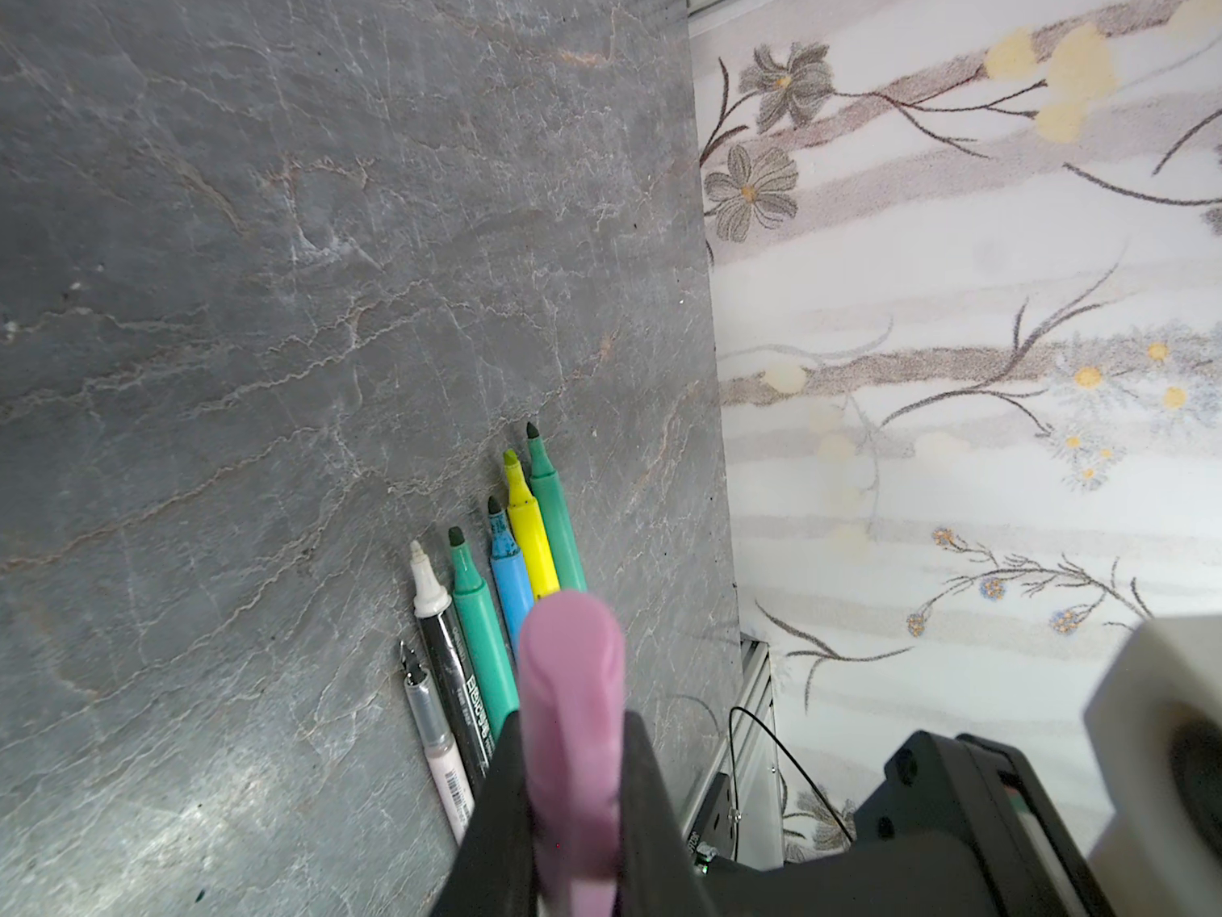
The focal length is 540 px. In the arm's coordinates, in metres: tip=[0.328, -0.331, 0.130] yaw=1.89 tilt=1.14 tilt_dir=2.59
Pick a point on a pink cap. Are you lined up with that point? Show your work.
Pink cap: at (587, 730)
Going straight down, the gripper lands at: (215, 659)
Offset right in the image: about -0.017 m (as if seen from straight overhead; perspective puts the point's pixel right of the landing spot)
Offset up in the image: about 0.009 m (as if seen from straight overhead; perspective puts the point's pixel below the landing spot)
Image right, in the arm's axes = (cos(yaw), sin(yaw)) = (cos(1.89), sin(1.89)) = (-0.314, 0.949)
Image up, in the arm's axes = (-sin(yaw), cos(yaw)) = (-0.949, -0.314)
Move = offset right * image right + offset up * image up = -0.017 * (-0.314, 0.949) + 0.009 * (-0.949, -0.314) = (-0.003, -0.019) m
Goal = tip + move = (0.328, -0.331) + (-0.003, -0.019) = (0.325, -0.350) m
Length of the move = sqrt((-0.003)^2 + (-0.019)^2) = 0.019 m
Lined up (within 0.02 m)? 0.019 < 0.02, so yes
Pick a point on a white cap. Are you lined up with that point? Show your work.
White cap: at (432, 599)
Going straight down, the gripper lands at: (215, 659)
Offset right in the image: about 0.071 m
Offset up in the image: about 0.007 m
Image right, in the arm's axes = (cos(yaw), sin(yaw)) = (cos(1.89), sin(1.89)) = (-0.314, 0.949)
Image up, in the arm's axes = (-sin(yaw), cos(yaw)) = (-0.949, -0.314)
Move = offset right * image right + offset up * image up = 0.071 * (-0.314, 0.949) + 0.007 * (-0.949, -0.314) = (-0.029, 0.065) m
Goal = tip + move = (0.328, -0.331) + (-0.029, 0.065) = (0.299, -0.266) m
Length of the move = sqrt((-0.029)^2 + 0.065^2) = 0.071 m
Lined up (within 0.02 m)? 0.071 >= 0.02, so no
